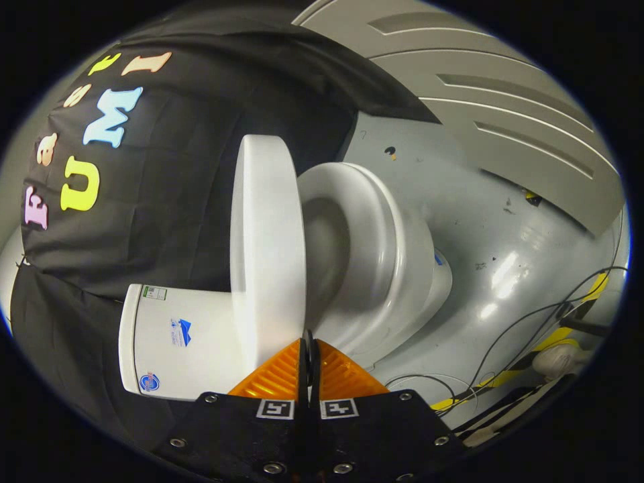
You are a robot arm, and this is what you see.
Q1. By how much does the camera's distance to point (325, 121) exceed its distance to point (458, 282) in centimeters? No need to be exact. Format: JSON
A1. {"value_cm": 50}

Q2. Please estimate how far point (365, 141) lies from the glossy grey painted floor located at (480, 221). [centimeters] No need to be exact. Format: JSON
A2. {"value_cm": 66}

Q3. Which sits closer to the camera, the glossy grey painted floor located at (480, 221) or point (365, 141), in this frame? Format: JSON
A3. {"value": "glossy grey painted floor located at (480, 221)"}

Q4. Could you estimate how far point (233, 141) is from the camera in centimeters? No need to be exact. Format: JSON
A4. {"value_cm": 87}

